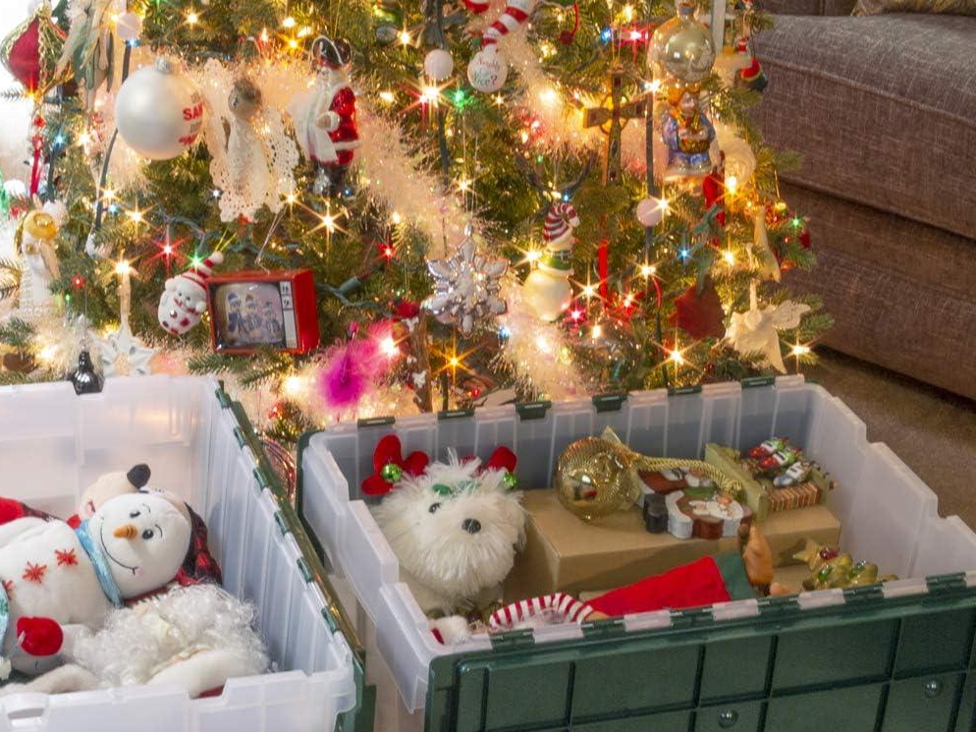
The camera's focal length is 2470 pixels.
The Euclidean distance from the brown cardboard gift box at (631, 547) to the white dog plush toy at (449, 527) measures nineteen centimetres.
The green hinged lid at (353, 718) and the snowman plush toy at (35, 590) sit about forty-one centimetres from each other.
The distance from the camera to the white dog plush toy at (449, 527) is two hundred thirty-four centimetres.
